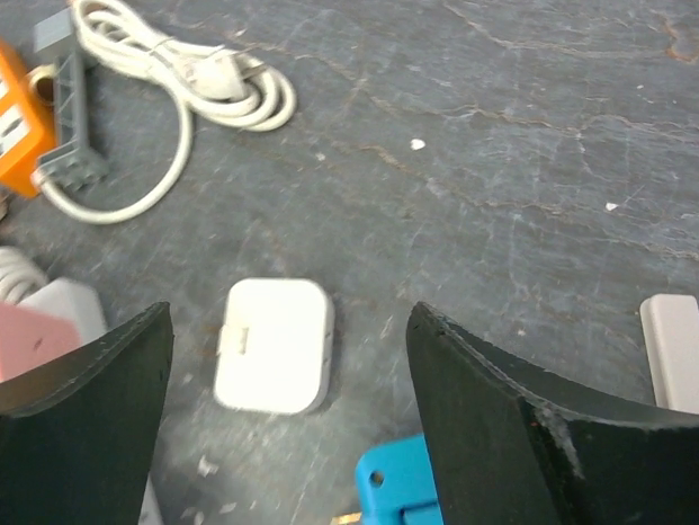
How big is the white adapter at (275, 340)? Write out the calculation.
Real size ≈ 6.5 cm
Edges: (268, 412), (282, 279)
Apparent size = sqrt((282 - 268)^2 + (412 - 279)^2) = 134 px
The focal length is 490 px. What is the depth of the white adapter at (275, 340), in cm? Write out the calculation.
Distance = focal length * real size / apparent size = 490 * 6.5 / 134 = 23.8 cm
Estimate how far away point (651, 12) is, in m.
0.250
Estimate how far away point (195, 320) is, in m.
0.274
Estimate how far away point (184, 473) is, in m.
0.248
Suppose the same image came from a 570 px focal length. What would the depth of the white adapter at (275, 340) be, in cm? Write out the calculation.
Distance = focal length * real size / apparent size = 570 * 6.5 / 134 = 27.6 cm
